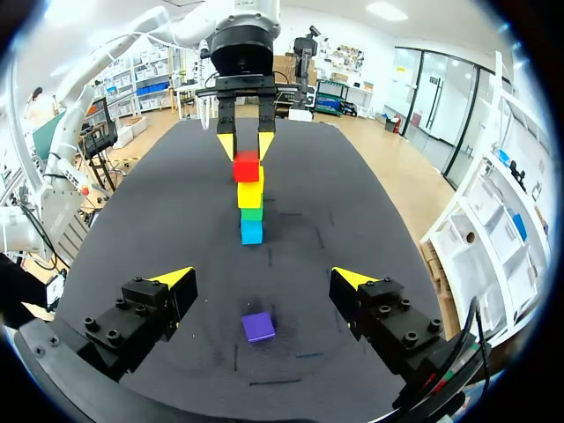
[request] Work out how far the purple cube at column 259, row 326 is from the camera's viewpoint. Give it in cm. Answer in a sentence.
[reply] The camera is separated from the purple cube at column 259, row 326 by 16.7 centimeters.
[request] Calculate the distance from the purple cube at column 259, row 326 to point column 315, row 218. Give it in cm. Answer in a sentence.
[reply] The direct distance between the purple cube at column 259, row 326 and point column 315, row 218 works out to 21.4 centimeters.
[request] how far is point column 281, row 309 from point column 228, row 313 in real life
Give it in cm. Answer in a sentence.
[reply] In the real scene, point column 228, row 313 and point column 281, row 309 are separated by 6.7 centimeters, point to point.
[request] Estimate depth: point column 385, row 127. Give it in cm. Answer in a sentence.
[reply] The camera is separated from point column 385, row 127 by 366.4 centimeters.
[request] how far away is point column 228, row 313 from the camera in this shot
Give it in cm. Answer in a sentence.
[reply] Point column 228, row 313 appears at a camera distance of 20.1 centimeters.
